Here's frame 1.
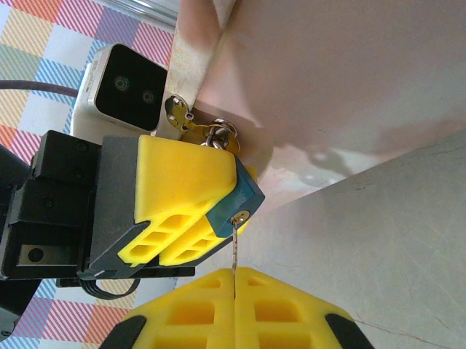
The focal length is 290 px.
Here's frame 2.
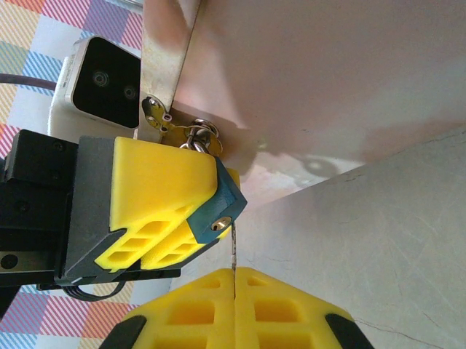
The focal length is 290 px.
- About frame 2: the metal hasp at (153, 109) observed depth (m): 0.112
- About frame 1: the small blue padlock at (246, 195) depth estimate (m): 0.104
